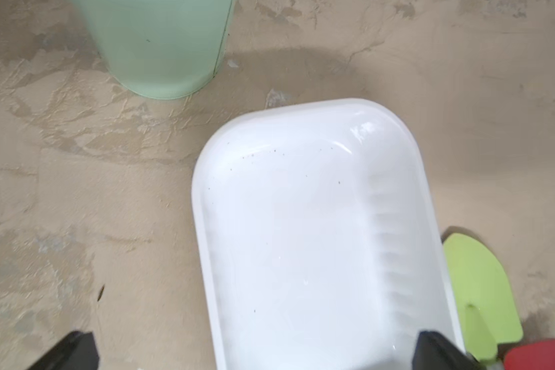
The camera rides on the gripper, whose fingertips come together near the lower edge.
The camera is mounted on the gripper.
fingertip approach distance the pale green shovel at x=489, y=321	14 cm
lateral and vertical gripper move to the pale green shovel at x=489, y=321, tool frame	right: 21 cm; down: 17 cm
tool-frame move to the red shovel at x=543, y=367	right: 25 cm; down: 20 cm; forward: 12 cm
